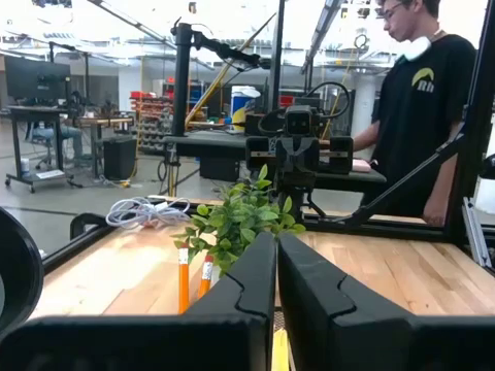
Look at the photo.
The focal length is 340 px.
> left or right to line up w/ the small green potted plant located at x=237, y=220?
left
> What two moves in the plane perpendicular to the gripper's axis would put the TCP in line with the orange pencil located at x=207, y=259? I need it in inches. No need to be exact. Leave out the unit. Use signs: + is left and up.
+3, -8
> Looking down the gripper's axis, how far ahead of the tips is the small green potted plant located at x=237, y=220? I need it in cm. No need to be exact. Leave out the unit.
31
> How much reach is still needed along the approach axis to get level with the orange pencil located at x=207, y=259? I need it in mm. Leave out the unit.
321
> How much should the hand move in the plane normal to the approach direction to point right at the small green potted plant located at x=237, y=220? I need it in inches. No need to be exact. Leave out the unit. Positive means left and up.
+1, -5
